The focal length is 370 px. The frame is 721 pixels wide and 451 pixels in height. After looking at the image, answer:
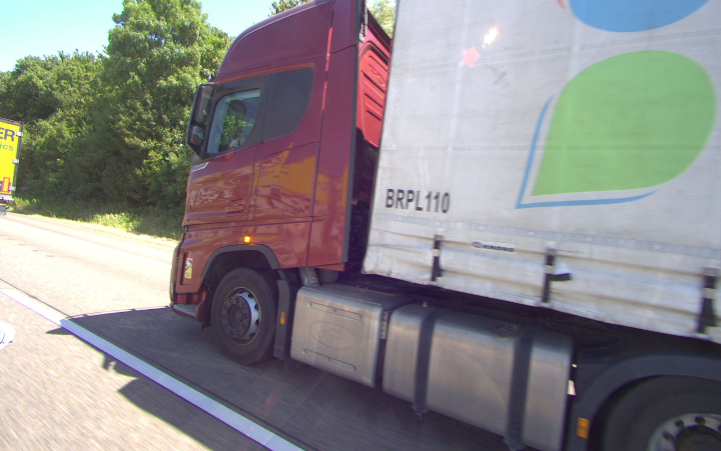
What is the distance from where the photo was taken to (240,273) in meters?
3.90

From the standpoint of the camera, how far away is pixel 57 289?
6.06m

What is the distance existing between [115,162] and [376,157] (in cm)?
2986

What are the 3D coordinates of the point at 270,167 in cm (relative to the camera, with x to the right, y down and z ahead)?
(-92, -66, 372)

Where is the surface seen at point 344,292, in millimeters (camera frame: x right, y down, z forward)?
(-158, 510, 3421)

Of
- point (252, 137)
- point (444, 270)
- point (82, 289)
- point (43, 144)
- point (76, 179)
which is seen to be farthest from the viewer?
point (43, 144)

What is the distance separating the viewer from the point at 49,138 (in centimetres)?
3146

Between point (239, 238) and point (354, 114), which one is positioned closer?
point (354, 114)

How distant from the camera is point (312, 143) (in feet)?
11.3

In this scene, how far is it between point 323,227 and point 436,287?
3.80ft

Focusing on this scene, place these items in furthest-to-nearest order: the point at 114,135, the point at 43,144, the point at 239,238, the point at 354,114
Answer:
the point at 43,144 → the point at 114,135 → the point at 239,238 → the point at 354,114

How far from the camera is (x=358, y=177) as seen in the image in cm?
316

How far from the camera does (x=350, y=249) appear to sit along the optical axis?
3.14 metres

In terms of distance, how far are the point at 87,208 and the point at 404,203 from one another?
3175 cm

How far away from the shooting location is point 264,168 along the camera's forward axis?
378cm

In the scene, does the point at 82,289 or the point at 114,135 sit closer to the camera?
the point at 82,289

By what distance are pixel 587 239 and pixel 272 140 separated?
301 centimetres

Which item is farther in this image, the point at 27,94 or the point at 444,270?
the point at 27,94

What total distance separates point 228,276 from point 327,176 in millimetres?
1545

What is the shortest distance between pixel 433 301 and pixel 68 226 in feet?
73.8

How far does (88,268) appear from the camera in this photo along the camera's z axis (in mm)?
8235

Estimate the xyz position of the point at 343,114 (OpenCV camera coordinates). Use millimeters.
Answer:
(-167, -1030, 3290)

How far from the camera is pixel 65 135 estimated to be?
31.4 m
